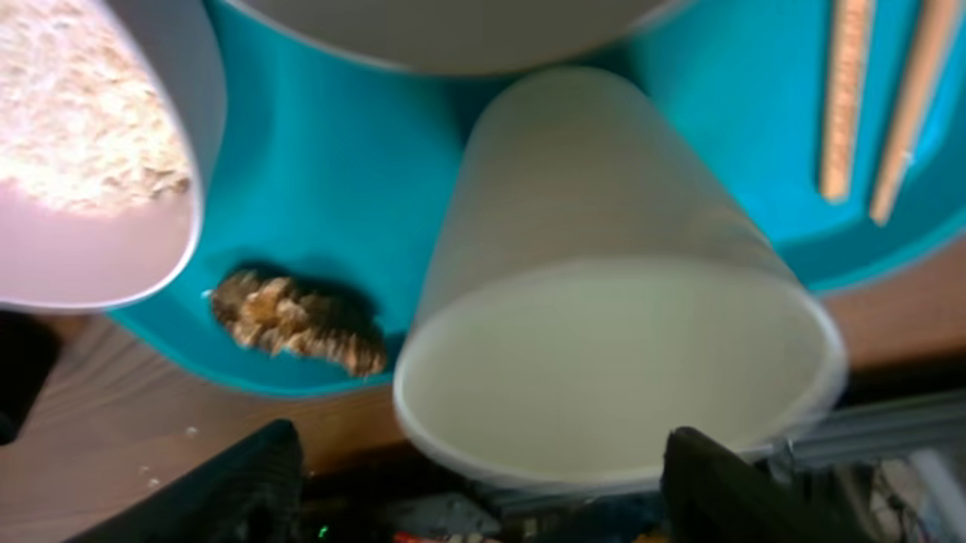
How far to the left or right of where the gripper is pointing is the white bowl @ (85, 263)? Left: 4.6 inches
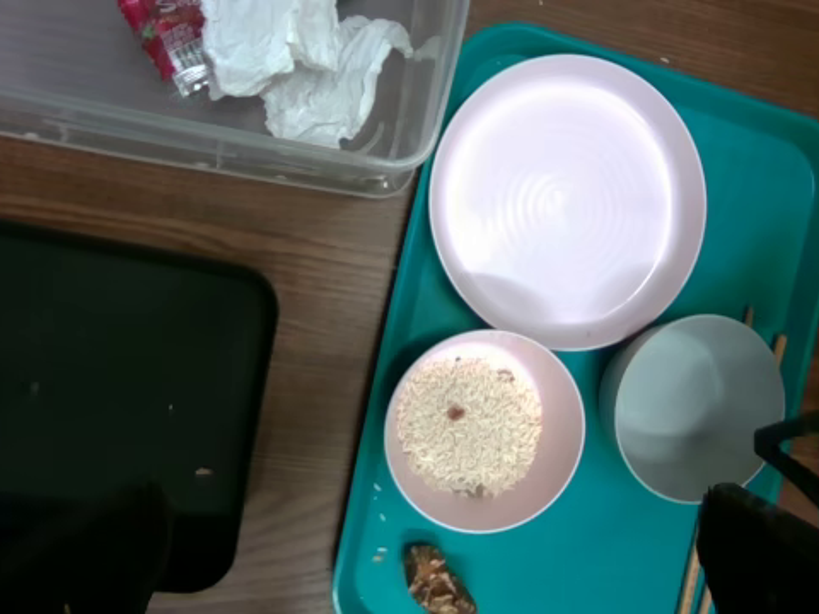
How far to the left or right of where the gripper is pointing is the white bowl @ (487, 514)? Right: 1.2 inches
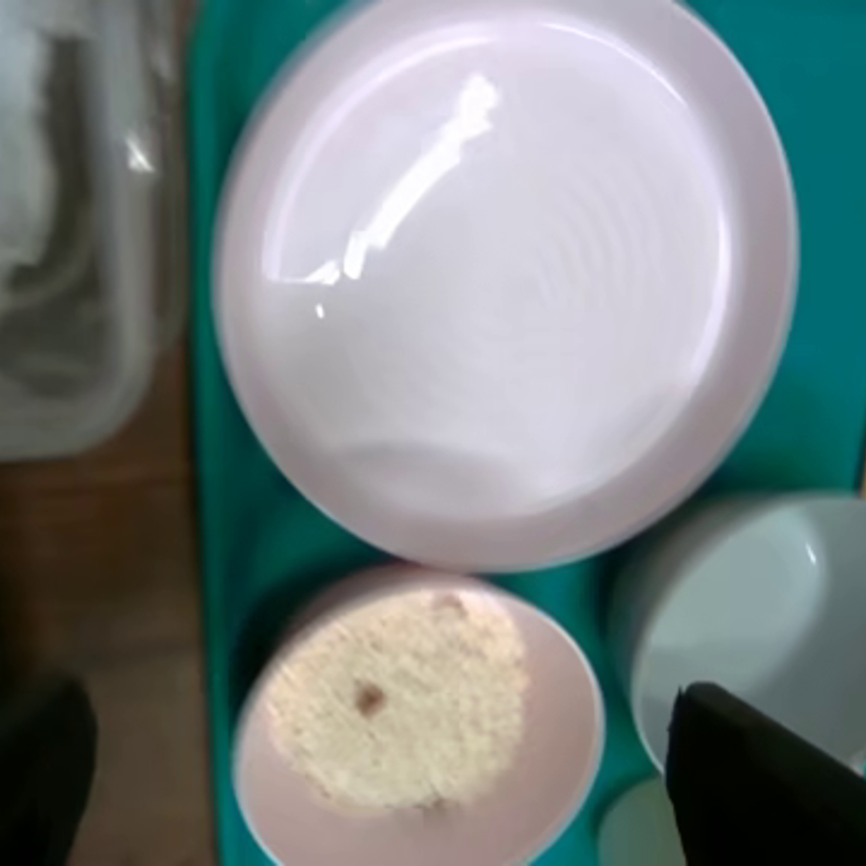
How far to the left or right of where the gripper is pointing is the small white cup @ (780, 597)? Right: 6.3 inches
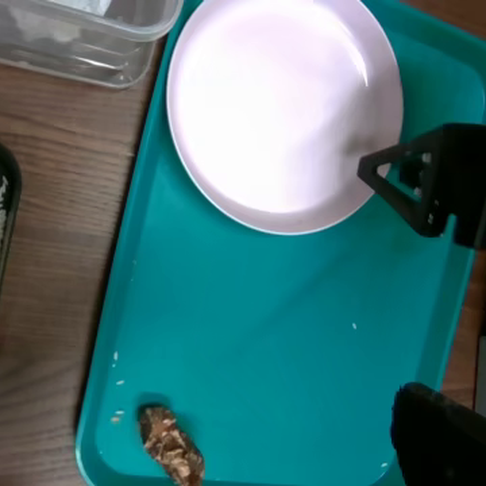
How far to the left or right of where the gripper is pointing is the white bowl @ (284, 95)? Right: 2.9 inches
